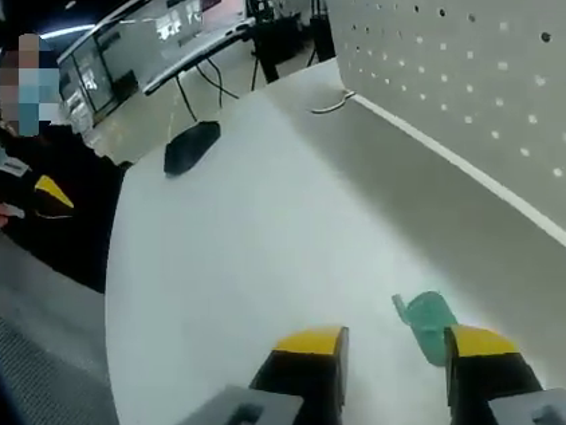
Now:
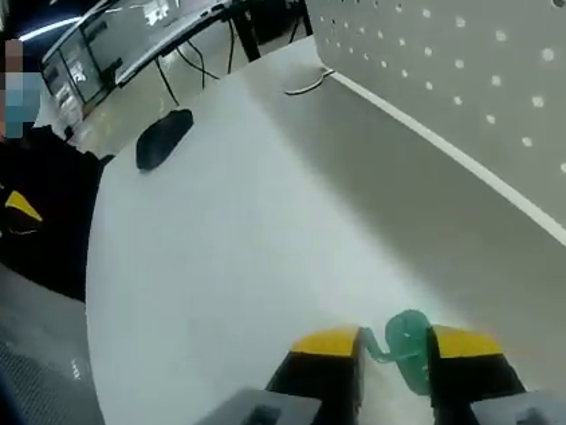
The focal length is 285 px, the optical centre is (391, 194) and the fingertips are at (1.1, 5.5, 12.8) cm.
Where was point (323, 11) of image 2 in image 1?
[348, 38]
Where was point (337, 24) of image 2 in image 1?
[361, 51]
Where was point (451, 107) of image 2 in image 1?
[462, 126]
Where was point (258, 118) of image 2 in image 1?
[285, 133]
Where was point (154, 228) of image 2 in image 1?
[185, 227]
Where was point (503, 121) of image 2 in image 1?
[506, 136]
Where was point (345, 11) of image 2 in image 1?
[369, 39]
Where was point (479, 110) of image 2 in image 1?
[486, 127]
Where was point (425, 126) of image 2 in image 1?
[439, 143]
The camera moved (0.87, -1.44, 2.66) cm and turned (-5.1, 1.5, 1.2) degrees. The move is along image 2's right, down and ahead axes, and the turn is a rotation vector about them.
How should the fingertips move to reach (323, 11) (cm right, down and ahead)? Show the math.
Same point in image 1: (348, 38)
Lens distortion: too large to triangulate
Depth by eye ≈ 22.9 cm
Right of the camera ≈ -6.5 cm
Down from the camera ≈ -17.8 cm
Offset = (right, down, depth) - fingertips = (-6.5, -17.8, 22.9) - (1.1, 5.5, 12.8) = (-7.6, -23.3, 10.1) cm
If I closed now, would that point be between the fingertips? no
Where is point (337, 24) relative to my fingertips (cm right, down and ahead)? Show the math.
Same point in image 1: (361, 51)
Lens distortion: too large to triangulate
Depth by eye ≈ 22.5 cm
Right of the camera ≈ -5.0 cm
Down from the camera ≈ -15.6 cm
Offset = (right, down, depth) - fingertips = (-5.0, -15.6, 22.5) - (1.1, 5.5, 12.8) = (-6.1, -21.1, 9.7) cm
If I closed now, would that point be between the fingertips? no
